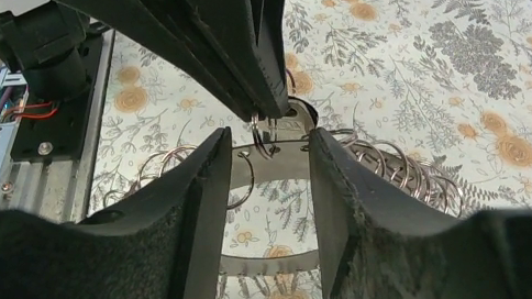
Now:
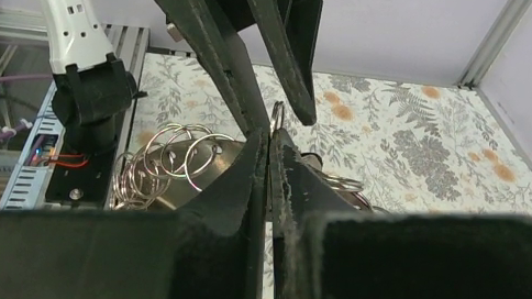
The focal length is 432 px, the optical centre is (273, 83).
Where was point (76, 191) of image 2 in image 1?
[44, 145]
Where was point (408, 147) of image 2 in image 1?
[449, 42]
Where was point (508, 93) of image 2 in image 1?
out of view
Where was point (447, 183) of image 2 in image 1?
[503, 78]
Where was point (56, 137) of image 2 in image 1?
[25, 87]
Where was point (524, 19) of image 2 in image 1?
out of view
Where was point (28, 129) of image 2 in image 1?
out of view
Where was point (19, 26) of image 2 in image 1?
out of view
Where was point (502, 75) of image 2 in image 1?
out of view
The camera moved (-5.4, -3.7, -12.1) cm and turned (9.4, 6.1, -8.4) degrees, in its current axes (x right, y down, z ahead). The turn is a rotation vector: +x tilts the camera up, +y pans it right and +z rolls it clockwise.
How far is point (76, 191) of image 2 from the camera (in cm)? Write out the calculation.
In image 1: (44, 145)
Lens distortion: small
Corrected for the turn = (44, 145) rotated by (-9.4, -6.1, 8.4) degrees = (-41, 185)
Disparity in x = -41 - 76 = -117 px
Pixels from centre = -41 - 273 = -314 px
Depth = (focal length × move right - pixels from centre × move ahead) / disparity = (432 × (-5.4) - (-314) × (-12.1)) / (-117) = (-2332.8 - 3799.4) / (-117) = -6132.2 / (-117) = 52.4 cm
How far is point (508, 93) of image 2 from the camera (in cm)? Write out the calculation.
In image 1: out of view, so can't triangulate
Estimated depth ≈ 90.0 cm
